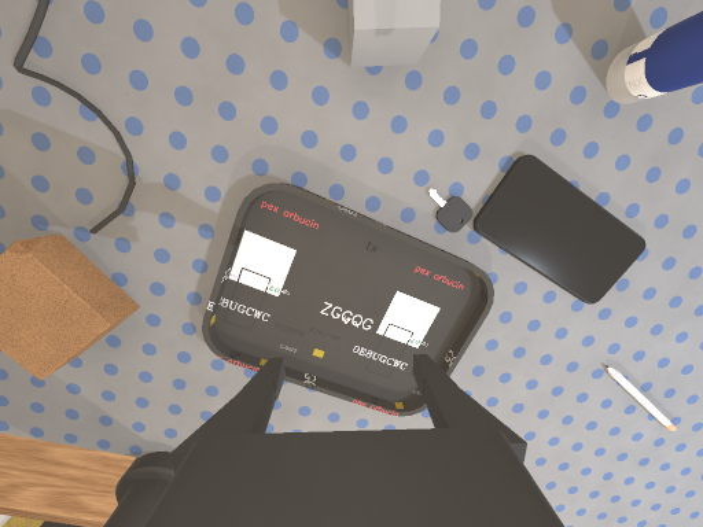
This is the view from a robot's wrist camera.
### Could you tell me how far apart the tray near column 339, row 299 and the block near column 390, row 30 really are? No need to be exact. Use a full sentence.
The block near column 390, row 30 lies at a distance from the tray near column 339, row 299 of about 21 centimetres.

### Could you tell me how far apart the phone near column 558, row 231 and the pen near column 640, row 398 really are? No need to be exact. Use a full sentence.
The pen near column 640, row 398 lies at a distance from the phone near column 558, row 231 of about 24 centimetres.

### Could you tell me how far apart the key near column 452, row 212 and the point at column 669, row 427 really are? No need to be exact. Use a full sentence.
The point at column 669, row 427 lies at a distance from the key near column 452, row 212 of about 38 centimetres.

